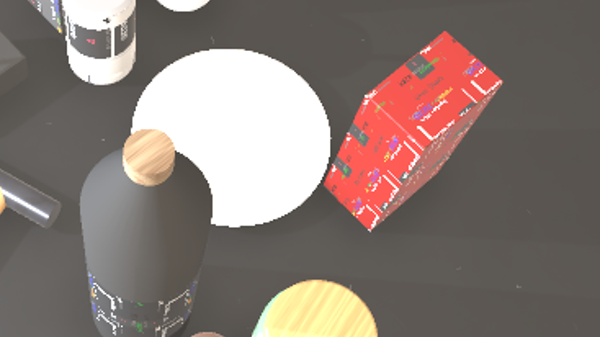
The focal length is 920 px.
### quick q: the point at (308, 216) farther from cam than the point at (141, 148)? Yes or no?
Yes.

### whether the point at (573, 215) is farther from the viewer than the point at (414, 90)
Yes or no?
Yes.

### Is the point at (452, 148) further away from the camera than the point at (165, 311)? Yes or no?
Yes.

